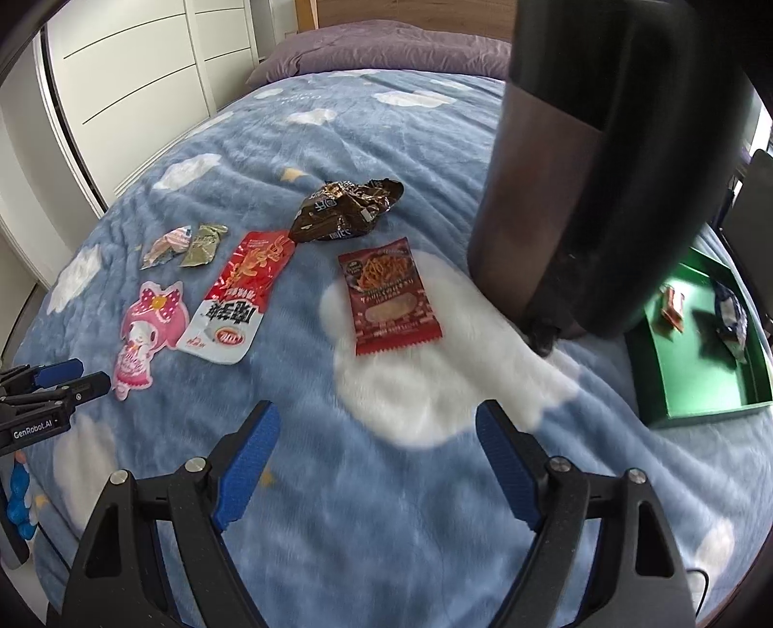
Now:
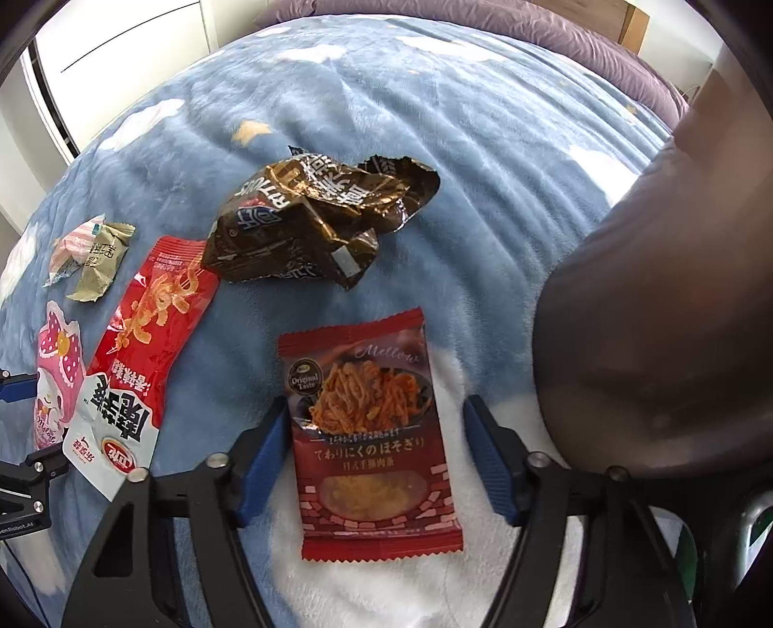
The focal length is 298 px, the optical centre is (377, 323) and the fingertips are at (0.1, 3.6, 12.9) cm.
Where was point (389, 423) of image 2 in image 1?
[396, 278]
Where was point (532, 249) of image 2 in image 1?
[462, 217]
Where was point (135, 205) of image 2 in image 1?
[219, 218]
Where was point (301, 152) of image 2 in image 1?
[334, 181]
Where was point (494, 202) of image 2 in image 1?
[438, 198]
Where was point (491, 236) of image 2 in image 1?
[435, 211]
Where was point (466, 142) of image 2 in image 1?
[421, 169]
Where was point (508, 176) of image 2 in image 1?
[447, 183]
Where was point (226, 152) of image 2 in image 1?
[279, 187]
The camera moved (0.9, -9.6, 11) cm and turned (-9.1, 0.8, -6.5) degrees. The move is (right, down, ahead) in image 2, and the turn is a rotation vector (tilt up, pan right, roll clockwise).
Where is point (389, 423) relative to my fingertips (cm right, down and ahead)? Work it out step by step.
Match in image 1: (396, 278)
Lens distortion: small
Corrected for the turn = (396, 278) rotated by (9.1, -0.8, 6.5) degrees = (400, 230)
Parallax in y = 230 - 423 = -193 px
Pixels from centre = 230 - 323 = -93 px
Depth = (focal length × move down - pixels from centre × move ahead) / parallax = (298 × (-9.6) - (-93) × 11) / (-193) = (-2860.8 - (-1023)) / (-193) = -1837.8 / (-193) = 9.5 cm
Right of the camera = (x - centre x) × depth / focal length = (389 - 377) × 9.5 / 298 = 0.4 cm
Down from the camera = (y - centre y) × depth / focal length = (423 - 323) × 9.5 / 298 = 3.2 cm
Offset = (right, down, depth) - fingertips = (0.4, 3.2, 9.5) - (0.1, 3.6, 12.9) = (0.3, -0.4, -3.4) cm
Would closing now pinch that exact spot? maybe
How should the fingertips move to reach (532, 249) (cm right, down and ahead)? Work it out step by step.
Match in image 1: (462, 217)
Lens distortion: too large to triangulate
Estimated depth ≈ 13.8 cm
Right of the camera ≈ 8.1 cm
Down from the camera ≈ -3.9 cm
Offset = (right, down, depth) - fingertips = (8.1, -3.9, 13.8) - (0.1, 3.6, 12.9) = (8.0, -7.5, 0.9) cm
Would closing now pinch that exact spot? no
